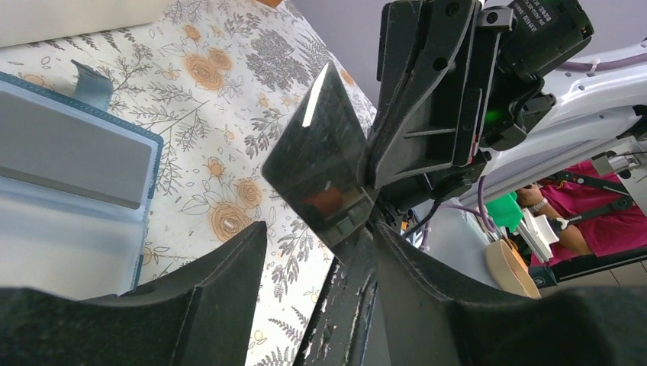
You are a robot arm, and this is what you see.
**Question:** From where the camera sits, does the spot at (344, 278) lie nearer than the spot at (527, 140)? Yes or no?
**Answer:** yes

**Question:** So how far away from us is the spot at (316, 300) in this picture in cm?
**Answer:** 30.7

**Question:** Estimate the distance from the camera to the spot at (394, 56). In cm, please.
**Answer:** 20.0

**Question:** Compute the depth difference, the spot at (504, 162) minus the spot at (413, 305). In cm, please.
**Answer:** 34.2

